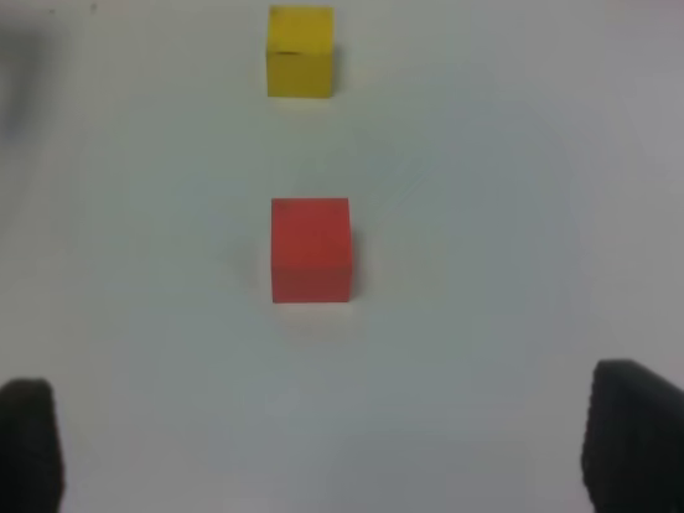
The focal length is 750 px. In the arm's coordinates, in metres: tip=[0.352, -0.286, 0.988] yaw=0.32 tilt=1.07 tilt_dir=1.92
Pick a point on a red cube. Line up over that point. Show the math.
Red cube: at (310, 228)
Spot straight below the gripper: below the picture
Gap right in the picture: about 0.007 m
Gap up in the picture: about 0.176 m
Picture right, in the arm's axes = (cos(yaw), sin(yaw)) = (cos(0.32), sin(0.32)) = (0.949, 0.315)
Picture up, in the arm's axes = (-sin(yaw), cos(yaw)) = (-0.315, 0.949)
Move = gap right * picture right + gap up * picture up = 0.007 * (0.949, 0.315) + 0.176 * (-0.315, 0.949) = (-0.049, 0.169) m
New position = tip + move = (0.352, -0.286) + (-0.049, 0.169) = (0.303, -0.117) m
Length of the move = sqrt((-0.049)^2 + 0.169^2) = 0.176 m
Lined up before moving (within 0.02 m)? 0.176 >= 0.02, so no
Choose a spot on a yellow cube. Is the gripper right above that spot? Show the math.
Yellow cube: at (300, 55)
Spot straight below the gripper: below the picture
Gap right in the picture: about 0.005 m
Gap up in the picture: about 0.303 m
Picture right, in the arm's axes = (cos(yaw), sin(yaw)) = (cos(0.32), sin(0.32)) = (0.949, 0.315)
Picture up, in the arm's axes = (-sin(yaw), cos(yaw)) = (-0.315, 0.949)
Move = gap right * picture right + gap up * picture up = 0.005 * (0.949, 0.315) + 0.303 * (-0.315, 0.949) = (-0.091, 0.289) m
New position = tip + move = (0.352, -0.286) + (-0.091, 0.289) = (0.261, 0.003) m
Length of the move = sqrt((-0.091)^2 + 0.289^2) = 0.303 m
Lined up (within 0.02 m)? 0.303 >= 0.02, so no
